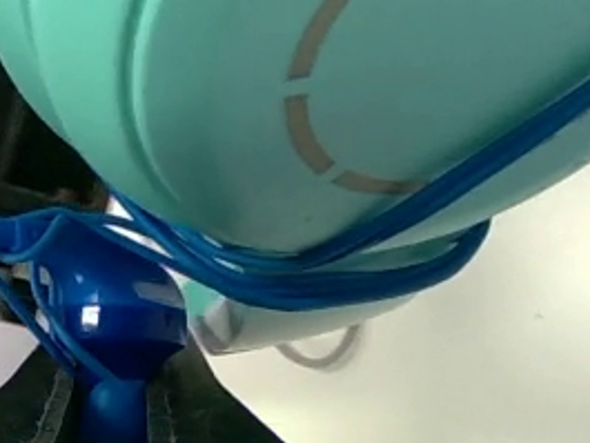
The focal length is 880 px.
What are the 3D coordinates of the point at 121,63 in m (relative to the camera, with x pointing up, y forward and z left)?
(0.017, 0.092, 0.018)

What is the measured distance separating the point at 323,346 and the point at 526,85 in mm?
300

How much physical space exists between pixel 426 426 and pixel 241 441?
27.1 centimetres

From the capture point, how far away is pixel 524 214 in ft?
0.989

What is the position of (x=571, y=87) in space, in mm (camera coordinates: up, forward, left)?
(17, 117, -34)

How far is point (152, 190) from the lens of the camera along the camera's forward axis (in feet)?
0.363

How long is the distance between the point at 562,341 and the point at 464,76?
200mm

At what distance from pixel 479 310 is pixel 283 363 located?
140 mm

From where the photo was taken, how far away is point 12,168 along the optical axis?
18.4 cm

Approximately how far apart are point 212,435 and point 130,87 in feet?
0.124

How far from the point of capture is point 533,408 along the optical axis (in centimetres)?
30.2

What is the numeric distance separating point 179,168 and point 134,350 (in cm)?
2.7

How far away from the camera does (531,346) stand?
302 mm

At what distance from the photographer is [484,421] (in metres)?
0.321

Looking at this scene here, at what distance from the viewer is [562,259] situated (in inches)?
11.41

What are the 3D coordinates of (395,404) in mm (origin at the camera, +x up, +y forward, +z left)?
(-73, 363, -39)

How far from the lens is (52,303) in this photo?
0.393 feet

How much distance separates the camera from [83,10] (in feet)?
0.289
